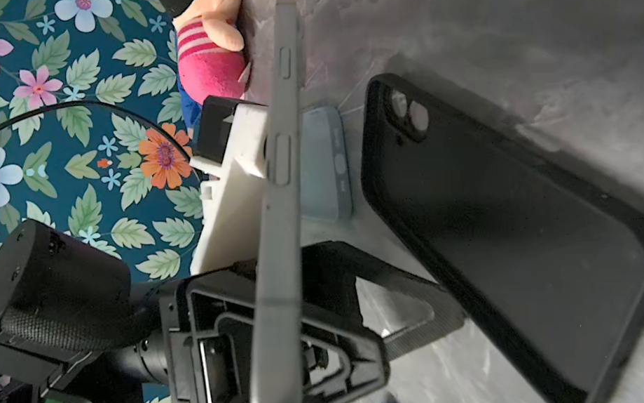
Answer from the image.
what is distance of point [339, 263] to the camera
Use metres. Just the number.
Answer:
0.254
What's the 3D distance point [530, 156] to point [130, 291] in metres? Just the number.
Answer:
0.218
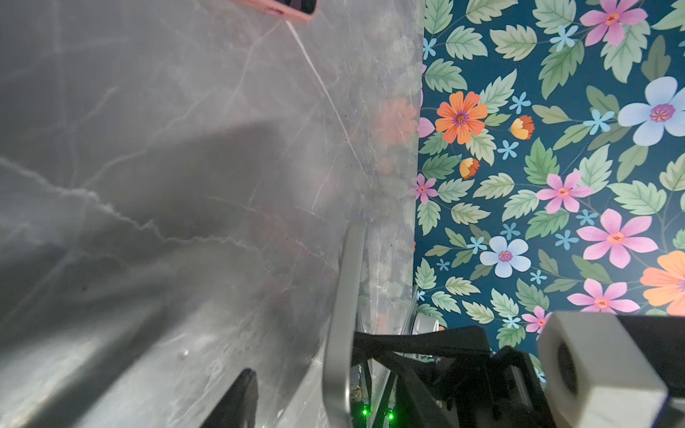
what is distance of point [635, 91] to the camera
Use metres. Just the number.
Answer:
0.437
What's the 3D distance point [415, 262] to point [635, 91] in metres? Just the number.
Answer:
0.449
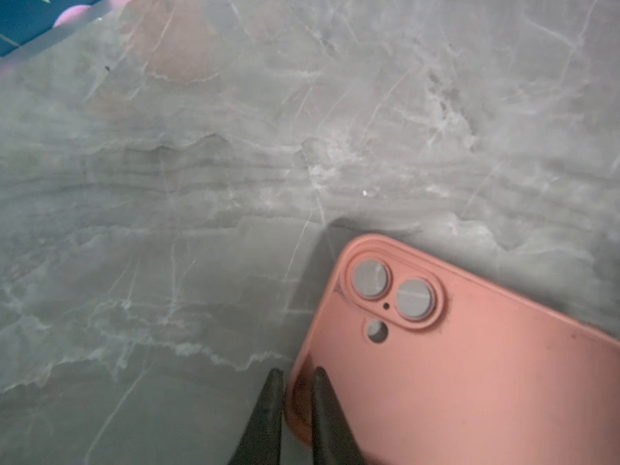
what is distance of point [95, 308] to the camera
Use metres. Just the number.
Answer:
0.110
What's the 3D distance point [462, 83] to point [551, 59] in metres? Just the number.
Answer:
0.037
